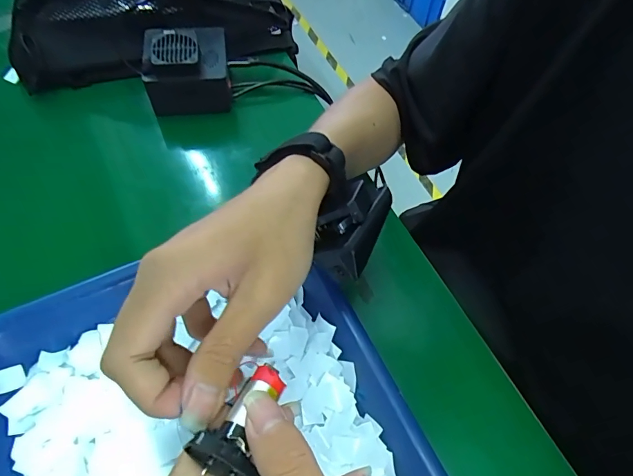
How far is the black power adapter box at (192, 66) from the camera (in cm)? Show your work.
Endpoints: (141, 73), (229, 73)
Physical size ≈ 8.6 cm
Size in pixels = 229 - 141 = 88 px
Focal length ≈ 400 px
Distance from the camera = focal length × physical size / size in pixels = 400 × 8.6 / 88 = 39.1 cm
